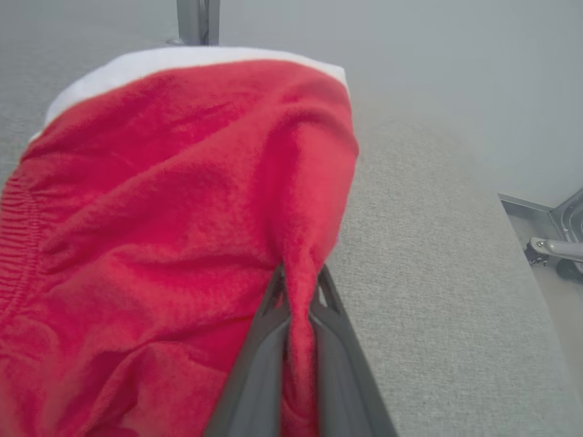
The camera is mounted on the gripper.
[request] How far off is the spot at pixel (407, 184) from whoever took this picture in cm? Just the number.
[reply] 24.9
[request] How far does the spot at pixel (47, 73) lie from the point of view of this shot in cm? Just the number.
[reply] 22.8
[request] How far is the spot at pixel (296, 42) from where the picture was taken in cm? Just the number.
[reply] 55.7
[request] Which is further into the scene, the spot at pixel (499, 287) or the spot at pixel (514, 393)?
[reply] spot at pixel (499, 287)
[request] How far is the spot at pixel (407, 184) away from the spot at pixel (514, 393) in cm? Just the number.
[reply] 16.0
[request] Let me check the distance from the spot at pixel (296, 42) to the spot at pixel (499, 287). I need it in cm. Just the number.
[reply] 52.4
